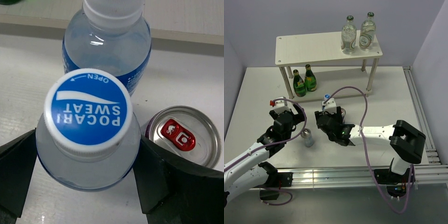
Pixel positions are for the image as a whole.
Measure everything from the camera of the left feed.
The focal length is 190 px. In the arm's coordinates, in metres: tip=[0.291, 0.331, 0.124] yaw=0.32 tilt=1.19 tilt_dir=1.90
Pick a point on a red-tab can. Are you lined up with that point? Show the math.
Red-tab can: pixel (184, 134)
Where the gripper would land if lowered straight down: (83, 135)
Offset right in the image ≈ 0.073 m
Offset up in the image ≈ -0.002 m
Image right, in the arm's axes = (cos(yaw), sin(yaw)) = (cos(0.32), sin(0.32)) = (0.949, 0.315)
Image up, in the arm's axes = (-sin(yaw), cos(yaw)) = (-0.315, 0.949)
Move = offset right × image right + offset up × image up = 0.073 × (0.949, 0.315) + (-0.002) × (-0.315, 0.949) = (0.070, 0.021) m
New position = tip + move = (0.291, 0.331) + (0.070, 0.021) = (0.361, 0.352) m
Distance to move = √(0.070² + 0.021²) = 0.073 m
Lined up (within 0.02 m)? 0.073 ≥ 0.02, so no
